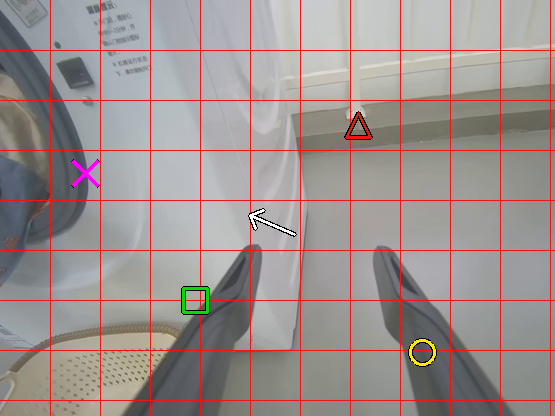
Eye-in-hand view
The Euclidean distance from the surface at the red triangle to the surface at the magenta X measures 96 cm.
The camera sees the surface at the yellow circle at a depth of 6 cm.
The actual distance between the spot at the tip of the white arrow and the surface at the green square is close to 16 cm.
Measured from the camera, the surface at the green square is 41 cm away.
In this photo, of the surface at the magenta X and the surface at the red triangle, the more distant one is the surface at the red triangle.
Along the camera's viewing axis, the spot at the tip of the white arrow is 34 cm out.
